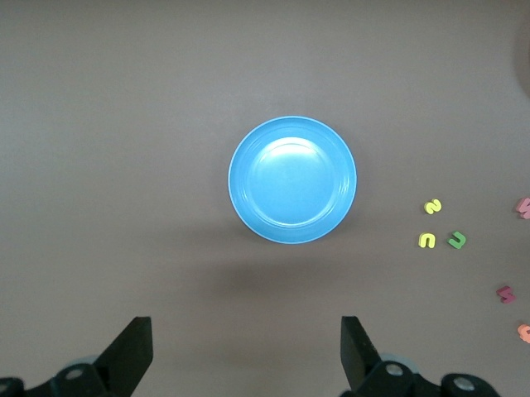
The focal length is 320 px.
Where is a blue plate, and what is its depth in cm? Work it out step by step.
Position in the image: (293, 174)
Edges: (228, 179), (356, 179)
Size in the image = 356 − 228 = 128 px
Actual size ≈ 19.6 cm
Depth = focal length × actual size ÷ size in the image = 320 × 19.6 ÷ 128 = 49.0 cm
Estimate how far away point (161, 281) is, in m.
0.54
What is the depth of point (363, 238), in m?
0.53
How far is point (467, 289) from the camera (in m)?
0.54
